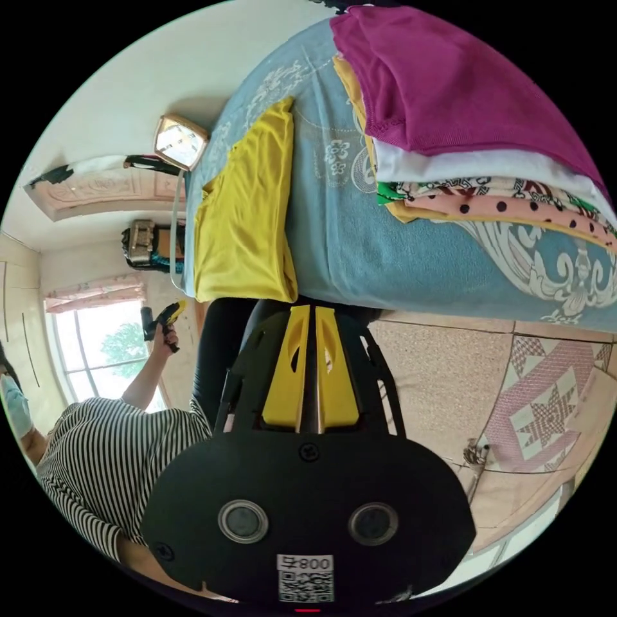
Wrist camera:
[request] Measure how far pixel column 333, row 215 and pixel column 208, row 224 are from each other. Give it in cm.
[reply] It comes to 55.6 centimeters.
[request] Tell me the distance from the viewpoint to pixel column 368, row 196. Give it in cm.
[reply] 15.0 centimeters or so.
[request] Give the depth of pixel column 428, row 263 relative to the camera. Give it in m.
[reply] Around 0.126 meters.
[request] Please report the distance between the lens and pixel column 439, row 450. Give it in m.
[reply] Roughly 0.550 meters.
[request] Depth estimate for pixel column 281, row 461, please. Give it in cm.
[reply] About 4.1 centimeters from the camera.
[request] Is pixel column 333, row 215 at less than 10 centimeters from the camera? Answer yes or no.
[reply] no
